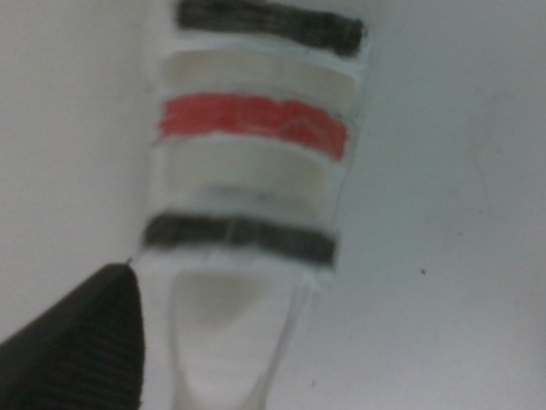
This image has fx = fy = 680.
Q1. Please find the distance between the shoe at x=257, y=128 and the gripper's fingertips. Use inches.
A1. 1.9 in.

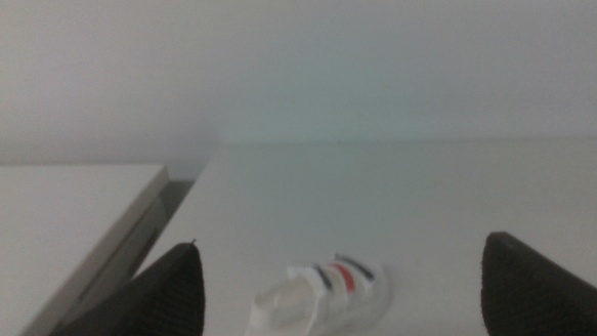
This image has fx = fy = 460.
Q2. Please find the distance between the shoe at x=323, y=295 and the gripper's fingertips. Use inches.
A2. 8.9 in.

